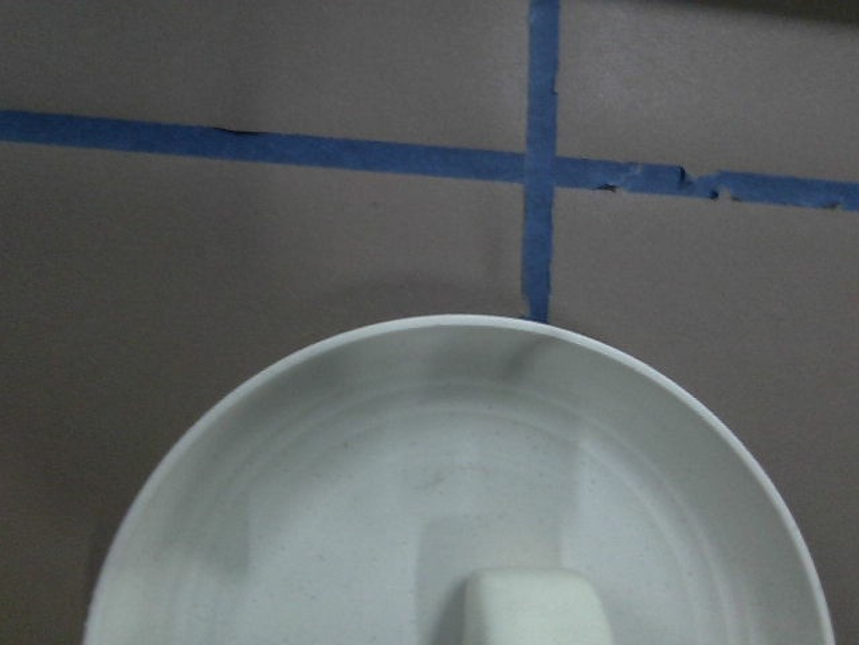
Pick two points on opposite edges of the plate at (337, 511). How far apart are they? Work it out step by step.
Real span: about 17.2 cm
Opposite edges: (148, 480), (769, 480)
Span in pixels = 769 - 148 = 621 px
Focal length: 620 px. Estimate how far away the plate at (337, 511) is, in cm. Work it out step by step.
Depth = focal length * real span / span in pixels = 620 * 17.2 / 621 = 17.2 cm
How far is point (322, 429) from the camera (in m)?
0.183
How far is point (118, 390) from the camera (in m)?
0.189
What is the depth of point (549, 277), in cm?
20.0
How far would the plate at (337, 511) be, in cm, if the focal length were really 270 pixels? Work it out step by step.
Depth = focal length * real span / span in pixels = 270 * 17.2 / 621 = 7.5 cm
